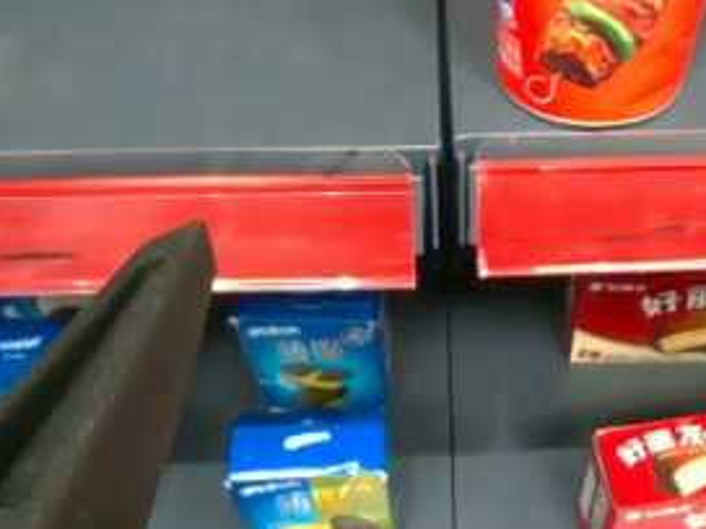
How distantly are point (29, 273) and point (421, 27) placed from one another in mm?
160

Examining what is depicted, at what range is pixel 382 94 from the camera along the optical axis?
11.53 inches

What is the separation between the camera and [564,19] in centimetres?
25.2

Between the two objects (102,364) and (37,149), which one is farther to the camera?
(37,149)

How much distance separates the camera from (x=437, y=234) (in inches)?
11.42

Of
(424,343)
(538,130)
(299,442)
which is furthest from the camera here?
(424,343)

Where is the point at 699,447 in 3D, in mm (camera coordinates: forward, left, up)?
(472, -205, -108)

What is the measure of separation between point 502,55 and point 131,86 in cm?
12.9

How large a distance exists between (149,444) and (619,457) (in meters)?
0.42

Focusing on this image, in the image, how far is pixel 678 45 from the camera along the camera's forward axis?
0.26m

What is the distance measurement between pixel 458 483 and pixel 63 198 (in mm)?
366

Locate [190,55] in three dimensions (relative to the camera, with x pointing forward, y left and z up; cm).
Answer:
(31.7, 5.6, 7.5)

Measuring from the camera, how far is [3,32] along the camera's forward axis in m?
0.34

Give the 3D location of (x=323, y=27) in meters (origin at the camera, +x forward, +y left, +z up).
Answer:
(0.320, 0.009, 0.088)

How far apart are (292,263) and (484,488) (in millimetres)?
336

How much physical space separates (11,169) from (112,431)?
224mm

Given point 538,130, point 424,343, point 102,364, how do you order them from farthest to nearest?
point 424,343, point 538,130, point 102,364

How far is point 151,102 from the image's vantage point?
0.30m

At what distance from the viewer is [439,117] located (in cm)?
28.4

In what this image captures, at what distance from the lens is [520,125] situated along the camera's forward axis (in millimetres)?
277

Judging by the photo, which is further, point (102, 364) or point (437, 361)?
point (437, 361)

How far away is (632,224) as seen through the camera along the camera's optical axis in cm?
27.3
